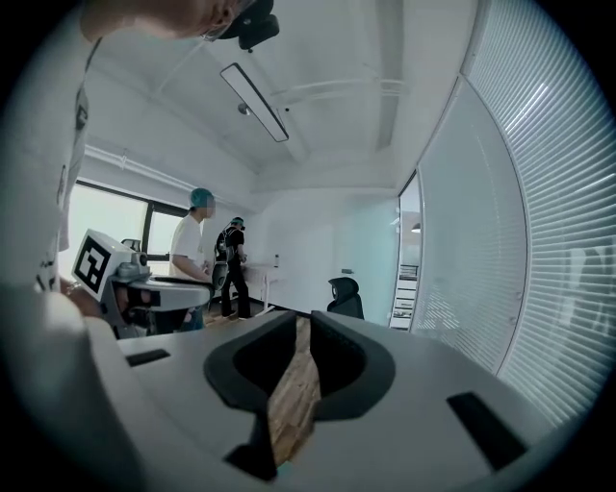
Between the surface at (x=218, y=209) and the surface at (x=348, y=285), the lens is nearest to the surface at (x=348, y=285).
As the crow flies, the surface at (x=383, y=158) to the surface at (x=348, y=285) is 2.71 m.
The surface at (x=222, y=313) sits 2.25 m from the camera.
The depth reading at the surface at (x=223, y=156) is 2.46 m.
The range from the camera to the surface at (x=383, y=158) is 2.46 m.
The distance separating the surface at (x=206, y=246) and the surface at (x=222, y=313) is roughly 1.33 m.
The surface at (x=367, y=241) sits 2.40 m from the camera.
